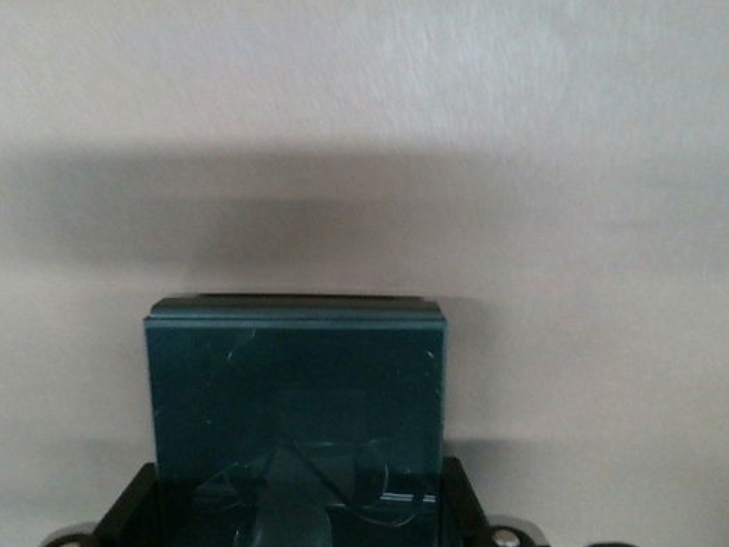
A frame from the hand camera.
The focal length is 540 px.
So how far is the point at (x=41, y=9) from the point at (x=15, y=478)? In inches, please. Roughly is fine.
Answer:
Close to 5 in.
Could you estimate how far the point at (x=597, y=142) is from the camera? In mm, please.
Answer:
Looks like 133 mm.
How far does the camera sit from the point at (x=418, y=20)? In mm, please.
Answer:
Its depth is about 126 mm.
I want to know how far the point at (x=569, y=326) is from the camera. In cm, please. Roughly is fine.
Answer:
Roughly 14 cm from the viewpoint.
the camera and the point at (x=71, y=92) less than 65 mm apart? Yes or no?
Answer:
No
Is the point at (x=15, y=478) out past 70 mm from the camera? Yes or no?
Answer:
Yes
